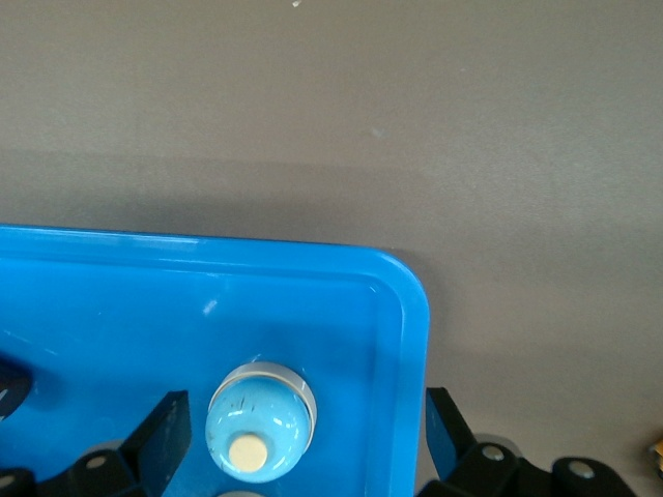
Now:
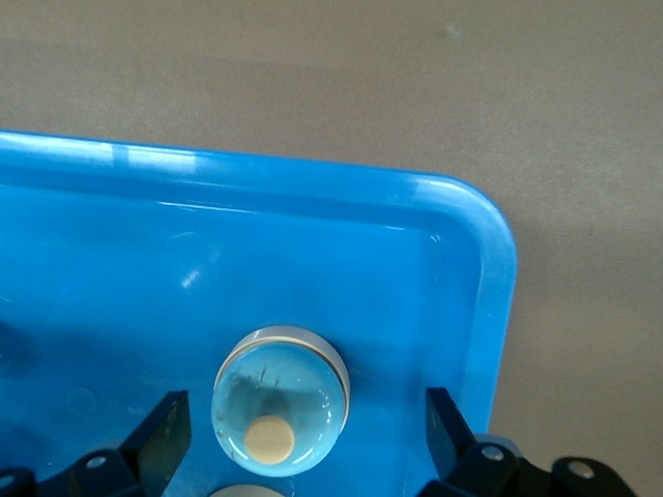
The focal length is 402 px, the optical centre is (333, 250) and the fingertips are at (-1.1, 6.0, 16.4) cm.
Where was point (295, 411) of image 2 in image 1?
[268, 430]
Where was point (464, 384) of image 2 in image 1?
[396, 404]
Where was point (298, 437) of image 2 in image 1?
[271, 450]
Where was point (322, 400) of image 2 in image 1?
[290, 421]
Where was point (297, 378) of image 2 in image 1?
[269, 404]
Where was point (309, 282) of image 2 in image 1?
[280, 326]
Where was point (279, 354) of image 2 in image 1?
[255, 386]
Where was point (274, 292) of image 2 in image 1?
[253, 336]
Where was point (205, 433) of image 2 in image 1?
[202, 449]
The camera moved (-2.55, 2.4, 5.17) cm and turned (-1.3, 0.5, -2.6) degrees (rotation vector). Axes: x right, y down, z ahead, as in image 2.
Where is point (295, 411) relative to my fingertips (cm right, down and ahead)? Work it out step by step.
Same point in image 1: (268, 430)
Lens distortion: small
With the camera's turn undone = (268, 430) rotated by (1.3, -0.5, 2.6) degrees = (257, 416)
Shift in x = 257 − 295 = -38 px
Pixels from centre = 257 − 333 = -76 px
Depth = (focal length × move right − pixels from centre × move ahead) ÷ shift = (402 × (-2.55) − (-76) × 5.17) ÷ (-38) = (-1025.1 − (-392.92)) ÷ (-38) = -632.18 ÷ (-38) = 16.6 cm
Right of the camera = (x − centre x) × depth ÷ focal length = (295 − 333) × 16.6 ÷ 402 = -1.6 cm
Down from the camera = (y − centre y) × depth ÷ focal length = (411 − 250) × 16.6 ÷ 402 = 6.6 cm
From the fingertips = (right, down, depth) − fingertips = (-1.6, 6.6, 16.6) − (-1.1, 6.0, 16.4) = (-0.5, 0.6, 0.2) cm
Would the fingertips close on that exact spot? yes
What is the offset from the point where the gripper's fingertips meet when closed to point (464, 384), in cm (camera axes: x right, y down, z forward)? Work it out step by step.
Same point in image 1: (396, 404)
Lens distortion: small
With the camera's turn undone = (396, 404) rotated by (1.3, -0.5, 2.6) degrees = (385, 396)
Shift in x = 385 − 464 = -79 px
Pixels from centre = 385 − 333 = 52 px
Depth = (focal length × move right − pixels from centre × move ahead) ÷ shift = (402 × (-2.55) − 52 × 5.17) ÷ (-79) = (-1025.1 − 268.84) ÷ (-79) = -1293.94 ÷ (-79) = 16.4 cm
Right of the camera = (x − centre x) × depth ÷ focal length = (464 − 333) × 16.4 ÷ 402 = 5.3 cm
Down from the camera = (y − centre y) × depth ÷ focal length = (384 − 250) × 16.4 ÷ 402 = 5.5 cm
From the fingertips = (right, down, depth) − fingertips = (5.3, 5.5, 16.4) − (-1.1, 6.0, 16.4) = (6.4, -0.5, 0.0) cm
Would the fingertips close on that exact spot? no
